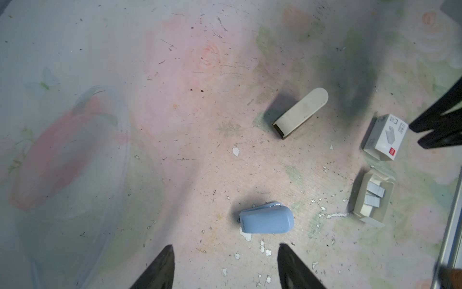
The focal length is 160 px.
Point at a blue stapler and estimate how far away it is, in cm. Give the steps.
Position in the image: (270, 218)
Opposite edges: (239, 219), (293, 217)
Apparent size = √((293 − 239)² + (219 − 217)²) = 54 px
Real size ≈ 6.0 cm
Distance from the camera = focal length × real size / apparent size = 160 × 6.0 / 54 = 17.8 cm
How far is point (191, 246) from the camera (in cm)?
20.9
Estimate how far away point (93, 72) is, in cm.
23.5
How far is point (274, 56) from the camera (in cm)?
24.6
